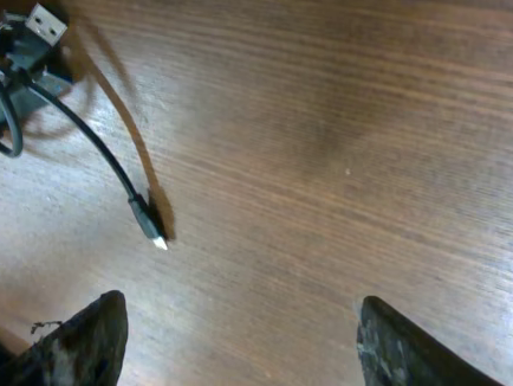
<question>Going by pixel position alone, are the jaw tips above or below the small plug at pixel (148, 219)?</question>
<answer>Below</answer>
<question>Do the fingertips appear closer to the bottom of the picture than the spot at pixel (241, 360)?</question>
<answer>No</answer>
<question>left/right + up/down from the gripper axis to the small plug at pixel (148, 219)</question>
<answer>Left by 4.4 centimeters, down by 2.0 centimeters</answer>
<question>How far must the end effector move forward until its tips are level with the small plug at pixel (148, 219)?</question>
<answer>7.6 centimeters</answer>
